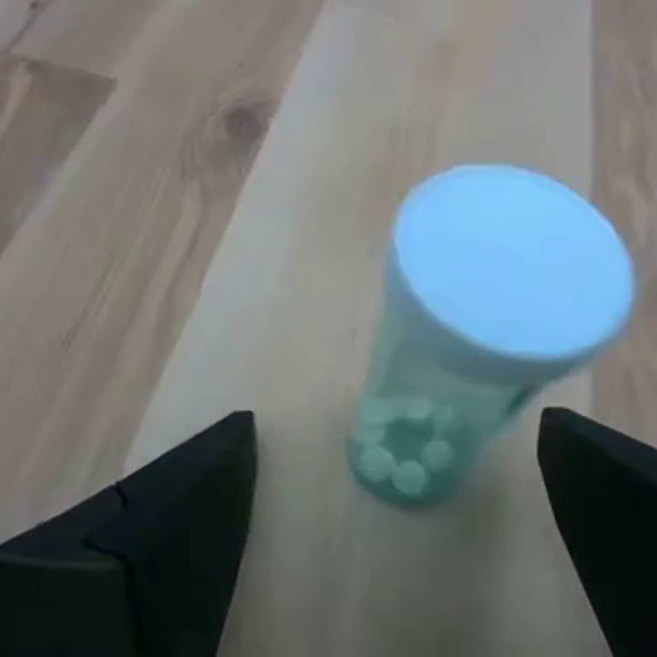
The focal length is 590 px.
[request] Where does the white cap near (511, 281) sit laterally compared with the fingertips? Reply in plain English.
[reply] The TCP must translate sideways to align with the white cap near (511, 281), by 0.7 centimeters right.
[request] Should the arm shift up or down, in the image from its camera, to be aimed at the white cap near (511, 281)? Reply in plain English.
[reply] In the camera picture, the jaws need to travel toward the white cap near (511, 281) by going up.
